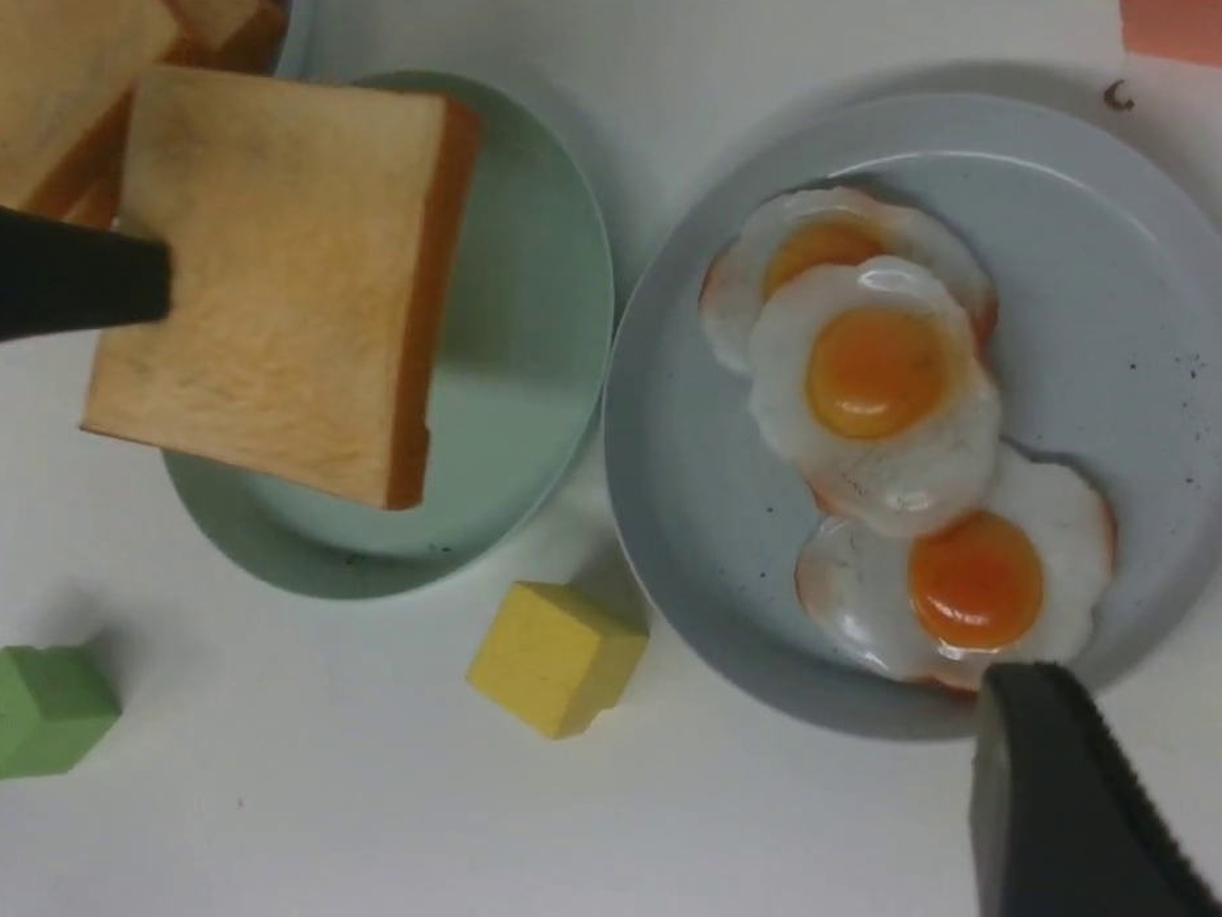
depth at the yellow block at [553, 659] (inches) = 13.7
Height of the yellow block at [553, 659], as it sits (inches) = 1.4
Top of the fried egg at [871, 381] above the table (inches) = 1.0
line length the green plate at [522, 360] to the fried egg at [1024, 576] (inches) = 7.1
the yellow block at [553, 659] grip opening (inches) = 1.8
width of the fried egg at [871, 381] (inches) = 2.6
